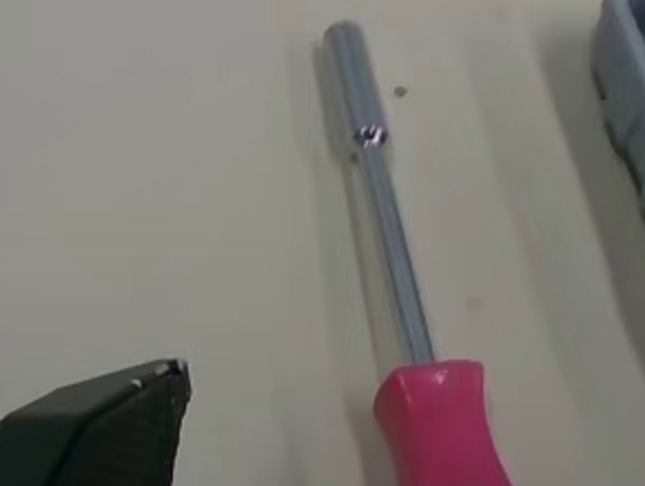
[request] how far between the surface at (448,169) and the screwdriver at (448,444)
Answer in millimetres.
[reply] 72
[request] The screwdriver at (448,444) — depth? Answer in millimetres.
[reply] 137
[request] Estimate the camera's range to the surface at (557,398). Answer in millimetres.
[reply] 162
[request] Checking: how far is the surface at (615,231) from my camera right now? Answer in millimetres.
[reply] 186
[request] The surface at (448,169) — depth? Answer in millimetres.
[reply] 191
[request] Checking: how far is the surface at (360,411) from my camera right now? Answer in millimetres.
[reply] 157
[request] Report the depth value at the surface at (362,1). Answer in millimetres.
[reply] 216
